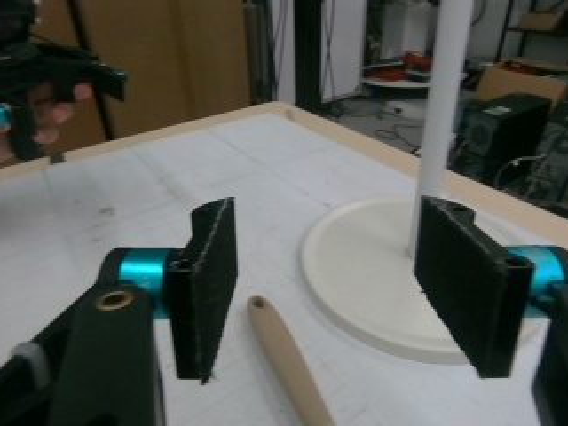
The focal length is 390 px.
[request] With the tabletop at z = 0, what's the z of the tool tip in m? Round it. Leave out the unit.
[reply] 0.16
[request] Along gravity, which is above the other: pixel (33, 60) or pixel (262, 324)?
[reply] pixel (33, 60)
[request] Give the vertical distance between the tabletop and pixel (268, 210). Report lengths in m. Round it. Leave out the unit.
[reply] 0.00
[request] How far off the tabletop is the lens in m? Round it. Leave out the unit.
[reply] 0.23
